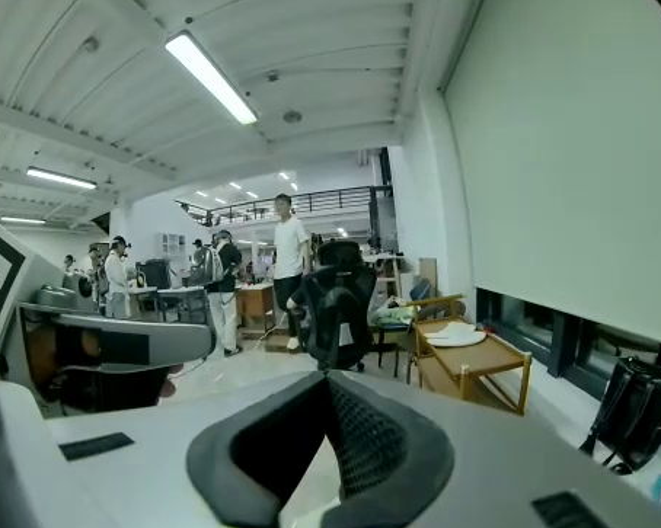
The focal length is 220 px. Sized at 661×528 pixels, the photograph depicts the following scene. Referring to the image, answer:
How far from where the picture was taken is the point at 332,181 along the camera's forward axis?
15.440 ft

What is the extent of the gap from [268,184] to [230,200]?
95.1 centimetres

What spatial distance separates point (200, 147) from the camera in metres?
2.745

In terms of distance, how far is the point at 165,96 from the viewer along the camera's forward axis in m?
1.590

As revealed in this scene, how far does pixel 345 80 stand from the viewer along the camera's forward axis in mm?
1866

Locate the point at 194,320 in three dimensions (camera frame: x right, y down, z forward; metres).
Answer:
(-2.152, 0.907, 3.129)

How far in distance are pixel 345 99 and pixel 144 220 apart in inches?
180.55

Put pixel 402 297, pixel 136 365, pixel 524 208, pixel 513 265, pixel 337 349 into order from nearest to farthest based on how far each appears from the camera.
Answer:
pixel 136 365
pixel 524 208
pixel 513 265
pixel 337 349
pixel 402 297

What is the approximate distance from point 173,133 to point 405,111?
9.474 ft

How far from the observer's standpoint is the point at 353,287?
1.461 metres

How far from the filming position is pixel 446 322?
1141mm

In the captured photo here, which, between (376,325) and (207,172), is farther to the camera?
(207,172)

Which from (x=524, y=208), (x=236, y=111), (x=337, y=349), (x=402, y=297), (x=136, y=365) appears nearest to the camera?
(x=136, y=365)

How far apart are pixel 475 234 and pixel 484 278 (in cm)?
34.9

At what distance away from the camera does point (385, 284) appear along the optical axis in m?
3.292

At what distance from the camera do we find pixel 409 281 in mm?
2857

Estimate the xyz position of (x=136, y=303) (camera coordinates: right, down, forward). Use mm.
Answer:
(-3672, 760, 3357)

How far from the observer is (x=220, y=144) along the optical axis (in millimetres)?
2787

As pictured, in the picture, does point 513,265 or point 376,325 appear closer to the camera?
point 513,265

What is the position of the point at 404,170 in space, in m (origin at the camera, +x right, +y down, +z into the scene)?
(1.053, -1.332, 2.931)

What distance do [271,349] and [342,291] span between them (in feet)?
5.149

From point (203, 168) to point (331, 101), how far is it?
2310 mm

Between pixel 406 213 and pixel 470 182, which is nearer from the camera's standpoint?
pixel 470 182
